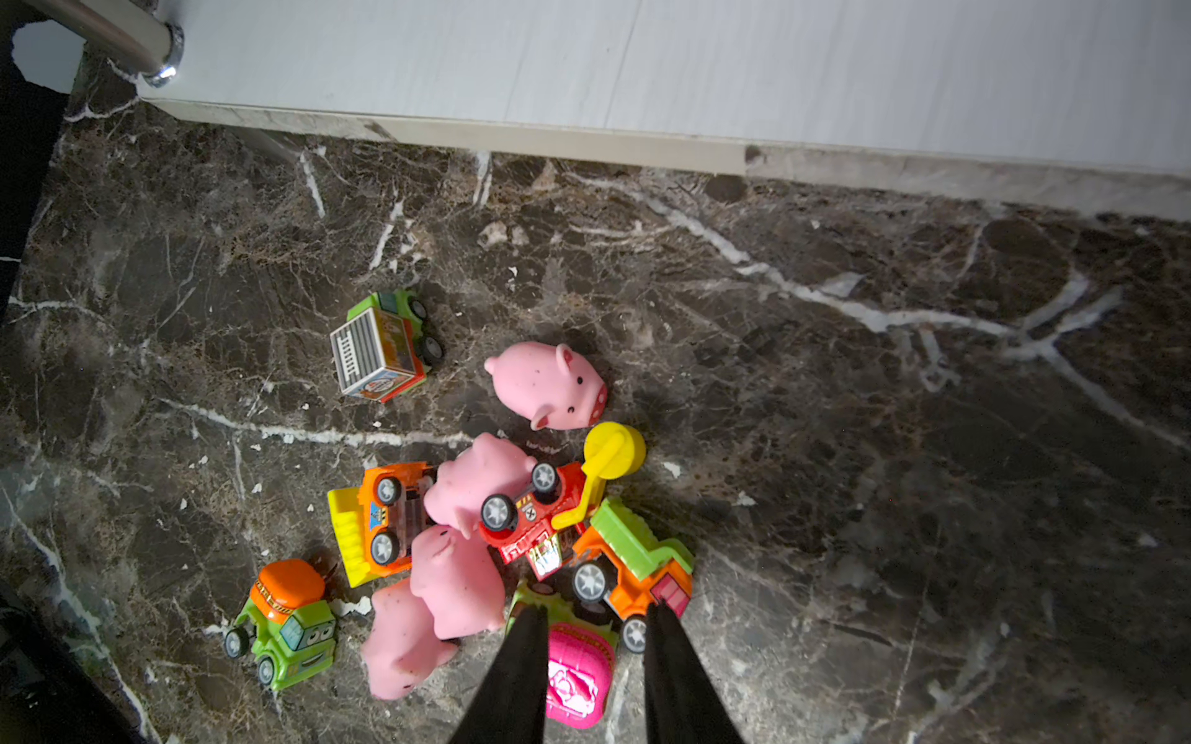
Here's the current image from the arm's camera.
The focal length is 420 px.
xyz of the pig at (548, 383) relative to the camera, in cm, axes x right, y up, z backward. -1.6, -0.1, -16.4
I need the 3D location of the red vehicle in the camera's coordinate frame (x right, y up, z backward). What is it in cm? -2.7, -5.3, -15.9
